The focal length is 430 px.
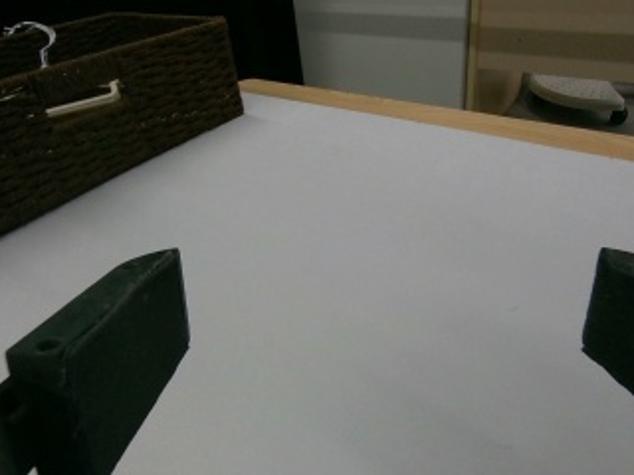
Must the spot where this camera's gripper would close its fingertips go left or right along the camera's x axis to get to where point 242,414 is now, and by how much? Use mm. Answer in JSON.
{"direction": "left", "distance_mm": 56}

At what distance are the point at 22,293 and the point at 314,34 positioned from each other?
155.0 cm

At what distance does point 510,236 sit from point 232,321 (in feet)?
0.686

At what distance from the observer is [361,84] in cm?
165.2

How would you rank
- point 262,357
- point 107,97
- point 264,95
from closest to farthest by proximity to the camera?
point 262,357 < point 107,97 < point 264,95

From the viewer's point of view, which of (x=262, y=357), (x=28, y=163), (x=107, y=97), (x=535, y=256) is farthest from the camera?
(x=107, y=97)

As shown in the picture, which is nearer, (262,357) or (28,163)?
(262,357)

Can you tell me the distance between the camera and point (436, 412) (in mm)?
217

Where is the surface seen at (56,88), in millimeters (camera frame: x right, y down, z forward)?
(-240, -138, 413)

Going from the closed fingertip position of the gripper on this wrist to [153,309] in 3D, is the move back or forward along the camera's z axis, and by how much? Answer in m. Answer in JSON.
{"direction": "back", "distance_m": 0.030}

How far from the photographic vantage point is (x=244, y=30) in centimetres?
142.5

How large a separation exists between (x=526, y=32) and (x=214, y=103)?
1172 millimetres

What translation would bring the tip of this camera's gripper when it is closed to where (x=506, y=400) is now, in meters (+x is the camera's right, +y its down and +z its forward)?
(0.081, 0.078, 0.103)

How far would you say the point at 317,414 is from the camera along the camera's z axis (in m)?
0.228

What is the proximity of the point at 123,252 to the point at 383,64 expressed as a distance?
1.407 meters

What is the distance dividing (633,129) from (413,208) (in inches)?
65.63

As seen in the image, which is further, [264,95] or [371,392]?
[264,95]

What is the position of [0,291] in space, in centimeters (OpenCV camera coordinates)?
(-24.9, 4.3, 35.6)

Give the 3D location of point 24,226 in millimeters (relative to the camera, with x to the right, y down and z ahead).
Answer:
(-281, -10, 433)

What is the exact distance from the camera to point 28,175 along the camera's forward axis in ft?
1.372

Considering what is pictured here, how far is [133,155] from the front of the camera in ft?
1.606

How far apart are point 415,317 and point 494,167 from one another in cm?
19.8

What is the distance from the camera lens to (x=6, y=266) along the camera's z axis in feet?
1.258

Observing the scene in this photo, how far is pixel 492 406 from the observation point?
214 millimetres

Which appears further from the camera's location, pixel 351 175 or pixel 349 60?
pixel 349 60

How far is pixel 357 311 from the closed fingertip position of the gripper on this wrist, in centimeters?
17.4

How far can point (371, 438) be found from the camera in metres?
0.212
